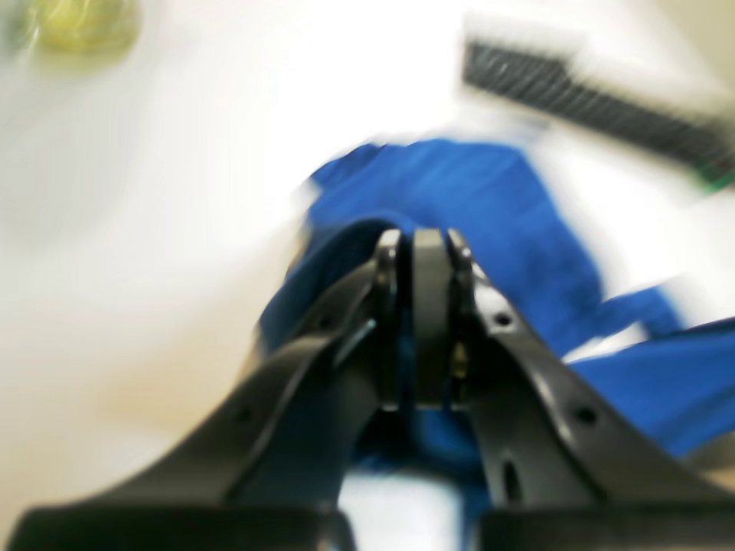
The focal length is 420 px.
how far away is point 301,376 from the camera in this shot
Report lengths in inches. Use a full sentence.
From where the picture was taken, point 301,376 is about 2.8 inches away.

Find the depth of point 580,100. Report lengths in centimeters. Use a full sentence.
The camera is separated from point 580,100 by 52.6 centimeters.

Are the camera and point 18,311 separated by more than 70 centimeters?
no

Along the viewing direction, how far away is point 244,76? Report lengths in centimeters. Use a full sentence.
From the lens, point 244,76 is about 43.6 centimeters away.

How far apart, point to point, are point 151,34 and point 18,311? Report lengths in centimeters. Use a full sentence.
distance from point 151,34 to point 18,311 is roughly 31.5 centimeters

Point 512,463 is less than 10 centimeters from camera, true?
yes

